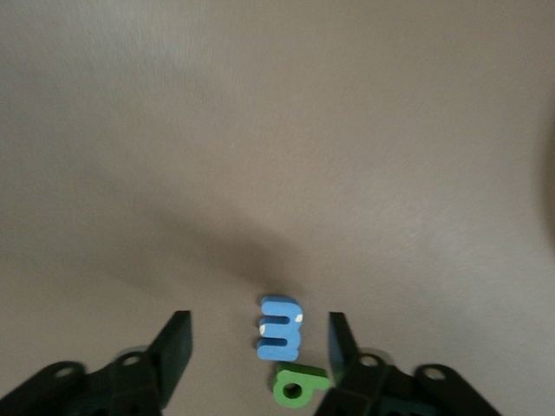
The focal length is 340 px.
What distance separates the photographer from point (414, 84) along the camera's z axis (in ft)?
0.593

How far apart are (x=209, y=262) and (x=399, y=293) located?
113mm

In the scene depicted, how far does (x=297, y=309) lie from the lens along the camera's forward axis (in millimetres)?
191

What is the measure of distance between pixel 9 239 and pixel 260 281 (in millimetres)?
140

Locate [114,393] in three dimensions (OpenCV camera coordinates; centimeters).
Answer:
(-4.4, 4.9, 8.9)

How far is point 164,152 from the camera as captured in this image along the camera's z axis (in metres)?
0.180

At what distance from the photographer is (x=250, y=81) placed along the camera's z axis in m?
0.176

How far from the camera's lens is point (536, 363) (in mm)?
212

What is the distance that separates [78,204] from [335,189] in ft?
0.463

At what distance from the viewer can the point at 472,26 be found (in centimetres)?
17.7

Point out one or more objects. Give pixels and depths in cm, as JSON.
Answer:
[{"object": "green letter", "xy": [299, 383], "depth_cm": 19.8}, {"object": "blue letter", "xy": [279, 328], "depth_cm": 19.2}]

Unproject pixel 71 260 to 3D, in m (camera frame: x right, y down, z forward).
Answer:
(-0.117, 0.027, 0.187)

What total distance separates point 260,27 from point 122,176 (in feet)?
0.351

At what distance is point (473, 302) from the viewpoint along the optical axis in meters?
0.203

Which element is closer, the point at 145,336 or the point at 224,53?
the point at 224,53

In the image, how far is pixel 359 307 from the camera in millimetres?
200
